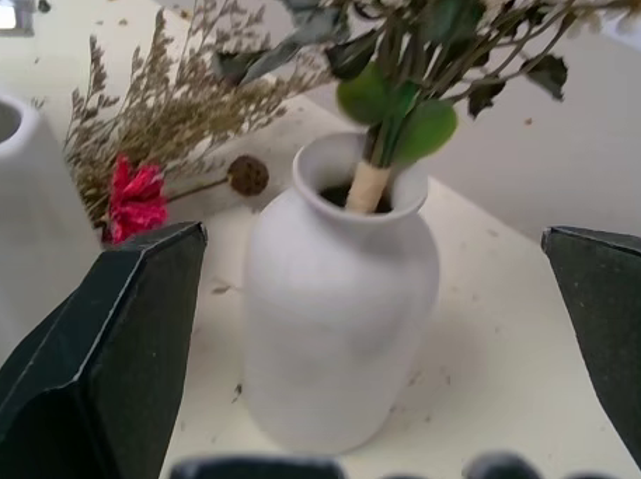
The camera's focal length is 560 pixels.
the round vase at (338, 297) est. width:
7.7 cm
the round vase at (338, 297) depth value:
20.1 cm
